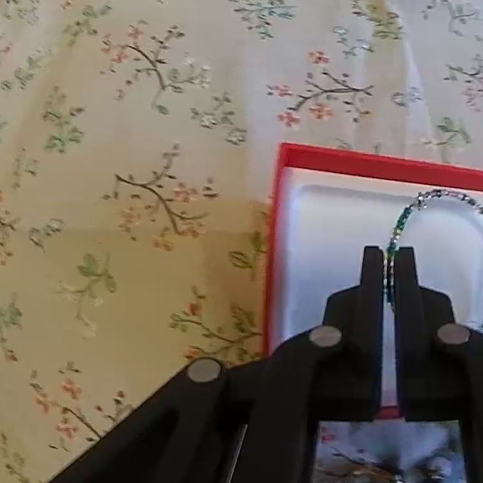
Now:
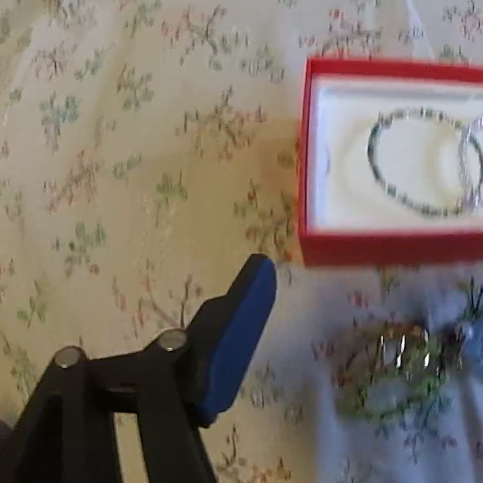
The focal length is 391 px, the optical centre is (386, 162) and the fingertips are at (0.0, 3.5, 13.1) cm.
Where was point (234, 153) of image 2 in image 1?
[174, 242]
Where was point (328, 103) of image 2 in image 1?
[304, 204]
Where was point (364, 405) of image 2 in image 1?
out of view
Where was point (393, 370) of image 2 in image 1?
out of view
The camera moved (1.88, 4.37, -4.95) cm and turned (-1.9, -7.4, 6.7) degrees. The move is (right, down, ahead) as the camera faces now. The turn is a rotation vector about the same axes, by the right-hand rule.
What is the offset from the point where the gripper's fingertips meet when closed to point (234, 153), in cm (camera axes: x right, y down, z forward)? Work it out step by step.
Same point in image 1: (174, 242)
Lens distortion: too large to triangulate
Depth ≈ 21.3 cm
Right of the camera ≈ -8.7 cm
Down from the camera ≈ -0.5 cm
From the fingertips = (right, down, depth) - fingertips = (-8.7, -0.5, 21.3) - (0.0, 3.5, 13.1) = (-8.7, -4.0, 8.2) cm
Between the fingers? no
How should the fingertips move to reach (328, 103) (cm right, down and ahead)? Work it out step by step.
Same point in image 1: (304, 204)
Lens distortion: small
Without the rotation = (304, 204) rotated by (1.9, 7.4, -6.7) degrees = (360, 196)
Parallax in y = 196 - 103 = 93 px
Pixels from centre = 196 - 162 = 34 px
Depth = (focal length × move down - pixels from centre × move ahead) / parallax = (391 × 4.37 - 34 × (-4.95)) / 93 = (1708.67 - (-168.3)) / 93 = 1876.97 / 93 = 20.2 cm
Right of the camera = (x - centre x) × depth / focal length = (328 - 386) × 20.2 / 391 = -3.0 cm
Down from the camera = (y - centre y) × depth / focal length = (103 - 162) × 20.2 / 391 = -3.0 cm
From the fingertips = (right, down, depth) - fingertips = (-3.0, -3.0, 20.2) - (0.0, 3.5, 13.1) = (-3.0, -6.5, 7.1) cm
Between the fingers? no
